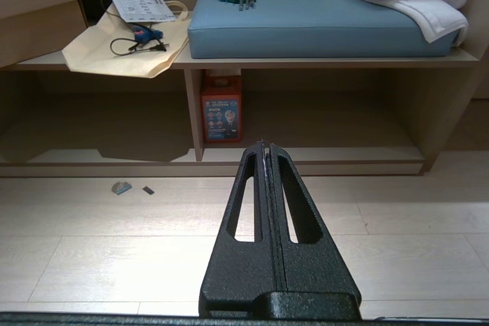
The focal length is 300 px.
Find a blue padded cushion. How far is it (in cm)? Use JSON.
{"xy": [291, 28], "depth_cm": 75.7}
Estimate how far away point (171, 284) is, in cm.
76.8
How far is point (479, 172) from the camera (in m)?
1.063
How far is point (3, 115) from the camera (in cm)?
115.3
